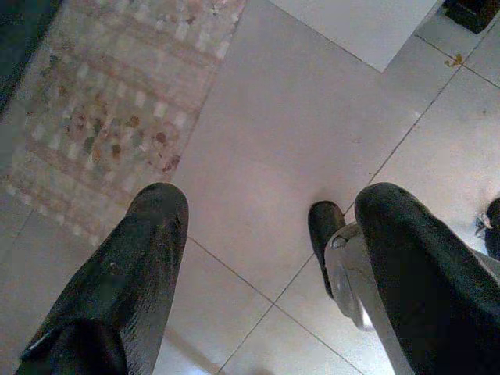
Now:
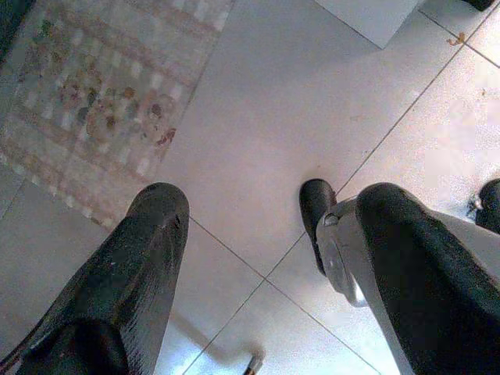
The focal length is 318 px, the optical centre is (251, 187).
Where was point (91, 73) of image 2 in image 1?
[97, 104]
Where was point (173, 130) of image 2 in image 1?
[178, 157]
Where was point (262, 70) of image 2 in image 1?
[264, 97]
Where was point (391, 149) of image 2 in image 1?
[395, 170]
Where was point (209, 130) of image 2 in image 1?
[214, 157]
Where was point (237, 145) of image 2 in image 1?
[241, 170]
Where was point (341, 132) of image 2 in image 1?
[345, 154]
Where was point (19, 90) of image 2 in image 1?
[27, 123]
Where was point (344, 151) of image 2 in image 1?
[348, 173]
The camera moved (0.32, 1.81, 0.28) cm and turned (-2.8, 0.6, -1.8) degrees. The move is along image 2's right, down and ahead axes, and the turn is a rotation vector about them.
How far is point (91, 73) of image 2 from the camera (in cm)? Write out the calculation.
Same point in image 1: (97, 104)
Lens distortion: small
With the camera's turn undone = (97, 104) rotated by (2.8, -0.6, 1.8) degrees = (94, 82)
Shift in y = 82 − 73 = 9 px, too small to triangulate
Estimated depth ≈ 66.5 cm
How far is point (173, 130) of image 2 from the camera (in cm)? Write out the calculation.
Same point in image 1: (178, 157)
Lens distortion: small
With the camera's turn undone = (178, 157) rotated by (2.8, -0.6, 1.8) degrees = (175, 139)
Shift in y = 139 − 130 = 9 px, too small to triangulate
Estimated depth ≈ 64.6 cm
